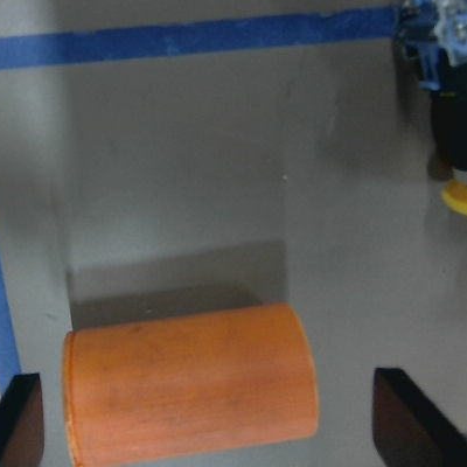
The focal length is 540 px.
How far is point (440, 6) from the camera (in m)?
0.154
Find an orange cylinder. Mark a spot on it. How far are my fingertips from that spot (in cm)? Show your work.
Where the fingertips would meet: at (202, 383), depth: about 16.0 cm
Orange cylinder: at (221, 380), depth: about 17.0 cm
Ahead = object depth - fingertip depth = 17.0 - 16.0 = 1.0 cm
Right of the fingertips: about 0.7 cm
Down from the fingertips: about 0.3 cm
Total distance = sqrt(ahead^2 + right^2 + down^2) = sqrt(1.0^2 + 0.7^2 + 0.3^2) = 1.3 cm
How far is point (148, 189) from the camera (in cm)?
18.9
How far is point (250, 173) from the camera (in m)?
0.190
